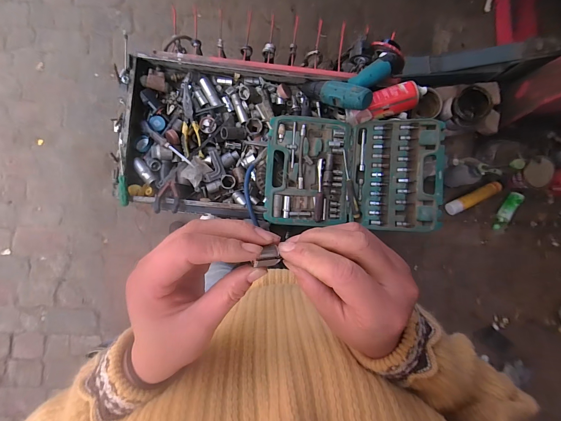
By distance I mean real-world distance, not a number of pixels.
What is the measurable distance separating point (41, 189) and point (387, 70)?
5.042 ft

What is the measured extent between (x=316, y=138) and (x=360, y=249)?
54.3 cm

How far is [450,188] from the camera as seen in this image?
1.303 m

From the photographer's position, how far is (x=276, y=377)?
235 millimetres

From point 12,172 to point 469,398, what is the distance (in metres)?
1.806

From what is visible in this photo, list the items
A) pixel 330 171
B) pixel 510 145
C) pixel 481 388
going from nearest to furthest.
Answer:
pixel 481 388 → pixel 330 171 → pixel 510 145

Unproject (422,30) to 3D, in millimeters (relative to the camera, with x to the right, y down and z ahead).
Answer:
(686, -872, 1414)

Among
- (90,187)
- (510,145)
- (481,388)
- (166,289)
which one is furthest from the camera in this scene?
(90,187)

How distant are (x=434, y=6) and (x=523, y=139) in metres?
0.770

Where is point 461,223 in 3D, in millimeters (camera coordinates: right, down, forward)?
(860, 63, 1388)

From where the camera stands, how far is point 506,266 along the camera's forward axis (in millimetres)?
1443

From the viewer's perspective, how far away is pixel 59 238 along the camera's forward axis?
4.409 feet

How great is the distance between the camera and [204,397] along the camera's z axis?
218mm

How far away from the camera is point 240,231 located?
191mm

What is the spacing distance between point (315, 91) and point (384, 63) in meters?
0.163

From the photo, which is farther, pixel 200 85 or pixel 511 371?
pixel 511 371

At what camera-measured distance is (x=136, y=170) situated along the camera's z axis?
2.280 feet

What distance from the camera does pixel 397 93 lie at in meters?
0.658

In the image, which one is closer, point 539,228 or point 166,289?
point 166,289

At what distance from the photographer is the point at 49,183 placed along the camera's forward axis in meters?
1.354

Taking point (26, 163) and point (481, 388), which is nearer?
point (481, 388)

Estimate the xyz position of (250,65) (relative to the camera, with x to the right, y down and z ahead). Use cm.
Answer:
(-7.2, -34.8, 70.0)

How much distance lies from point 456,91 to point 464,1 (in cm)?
55.0
